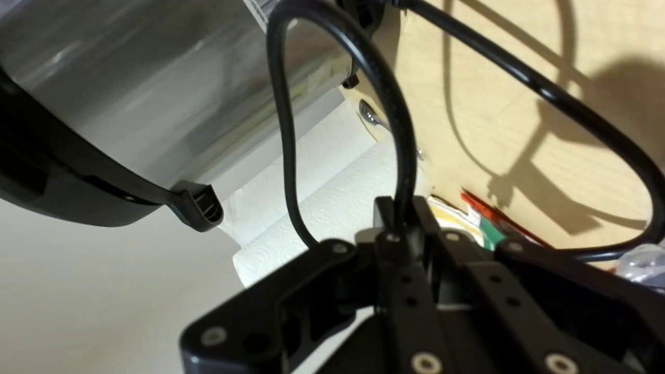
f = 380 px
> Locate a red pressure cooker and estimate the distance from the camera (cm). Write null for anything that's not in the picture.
null
> What depth would a depth sensor at the camera report for the spot at pixel (193, 221) in cm?
29.4 cm
